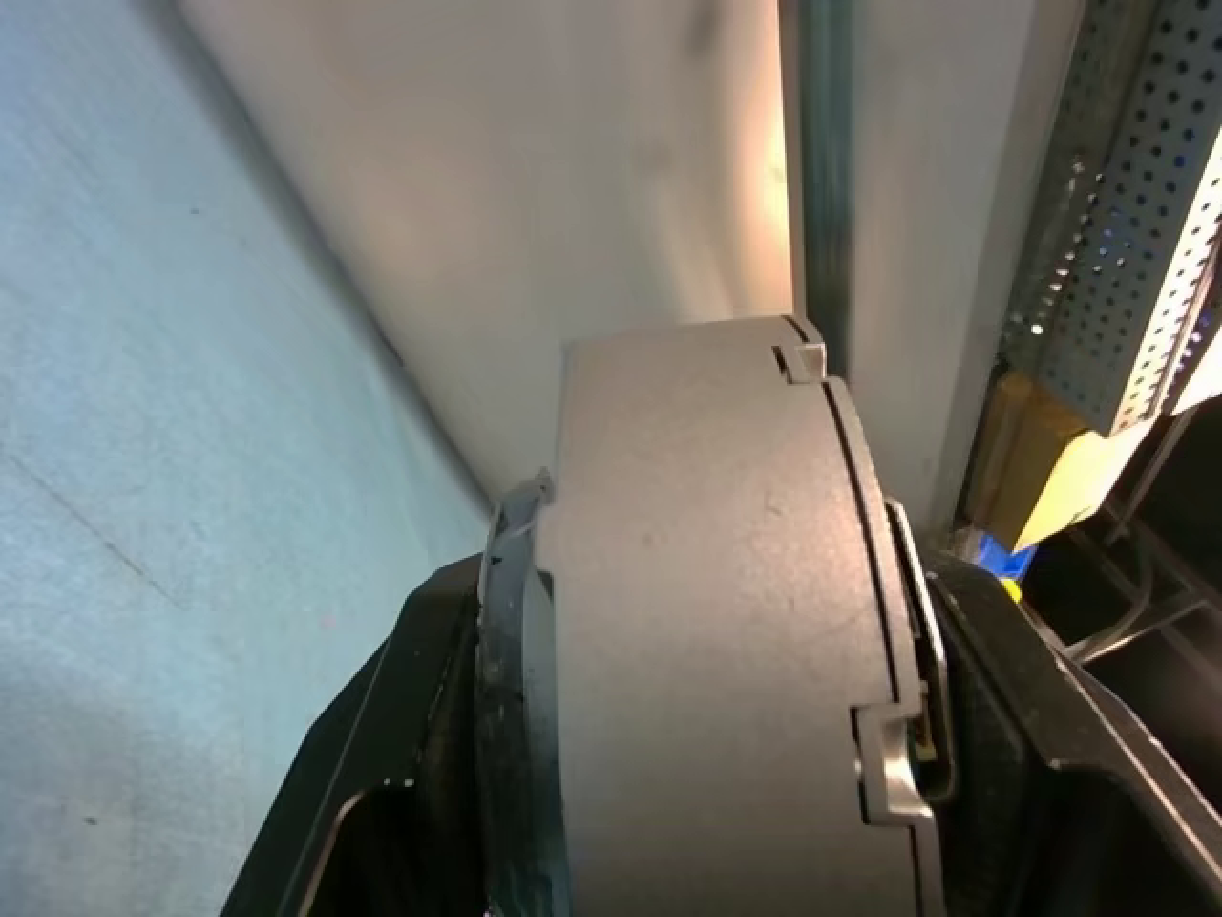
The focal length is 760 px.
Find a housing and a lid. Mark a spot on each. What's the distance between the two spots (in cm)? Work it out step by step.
Housing: at (707, 631), depth ~ 6.4 cm
Lid: at (716, 593), depth ~ 6.5 cm
Gap in the image plane ~ 0.3 cm
Depth gap = 6.5 - 6.4 = 0.1 cm
Straight-line distance = sqrt(gap in the image plane**2 + depth gap**2) = sqrt(0.3**2 + 0.1**2) = 0.3 cm
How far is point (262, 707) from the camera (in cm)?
20.1
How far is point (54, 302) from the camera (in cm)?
19.8
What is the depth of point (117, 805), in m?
0.14
